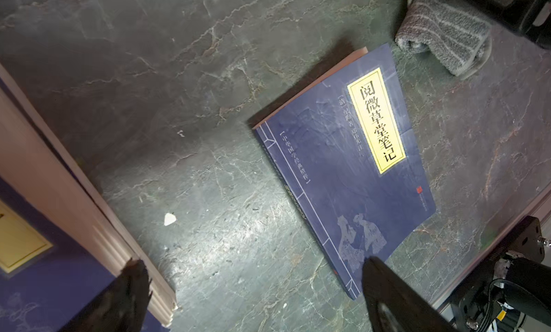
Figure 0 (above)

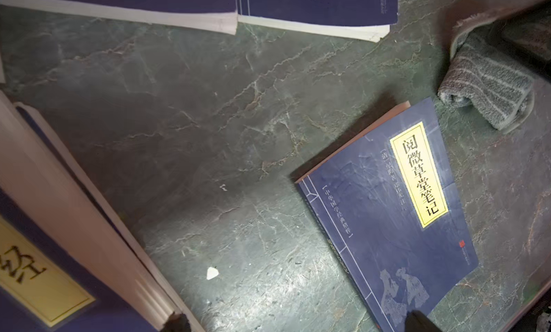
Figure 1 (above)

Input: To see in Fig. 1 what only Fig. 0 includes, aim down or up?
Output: down
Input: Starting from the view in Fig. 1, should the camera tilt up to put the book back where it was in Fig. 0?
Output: no
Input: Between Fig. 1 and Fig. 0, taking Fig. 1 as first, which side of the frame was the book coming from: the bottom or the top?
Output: the bottom
